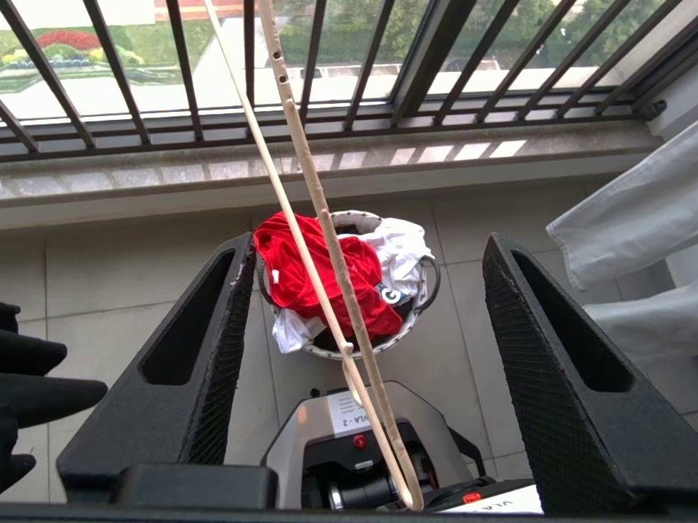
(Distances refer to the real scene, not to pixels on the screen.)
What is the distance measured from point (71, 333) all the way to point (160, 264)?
0.995 ft

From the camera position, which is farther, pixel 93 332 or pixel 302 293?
pixel 93 332

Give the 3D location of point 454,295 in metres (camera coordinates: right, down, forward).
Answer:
(0.334, 0.109, 1.537)

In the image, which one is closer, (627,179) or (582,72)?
(627,179)

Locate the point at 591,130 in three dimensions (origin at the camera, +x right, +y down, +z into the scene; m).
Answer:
(0.733, -0.398, 1.466)

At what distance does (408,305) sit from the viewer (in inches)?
45.30

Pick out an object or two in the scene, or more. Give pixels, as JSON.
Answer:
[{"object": "hanger", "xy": [329, 219]}]

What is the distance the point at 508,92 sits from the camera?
132.9cm

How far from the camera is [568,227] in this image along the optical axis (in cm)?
113.6

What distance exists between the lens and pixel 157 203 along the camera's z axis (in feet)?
4.149

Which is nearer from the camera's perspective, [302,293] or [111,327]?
[302,293]

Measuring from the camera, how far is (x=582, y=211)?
1.080 m

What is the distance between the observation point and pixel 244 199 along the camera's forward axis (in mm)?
1354

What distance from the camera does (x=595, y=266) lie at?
3.518 ft

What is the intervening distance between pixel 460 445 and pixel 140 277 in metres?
0.994

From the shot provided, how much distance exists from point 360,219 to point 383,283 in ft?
0.558

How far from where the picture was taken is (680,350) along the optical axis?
92.9 cm

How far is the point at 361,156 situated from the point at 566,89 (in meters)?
0.619
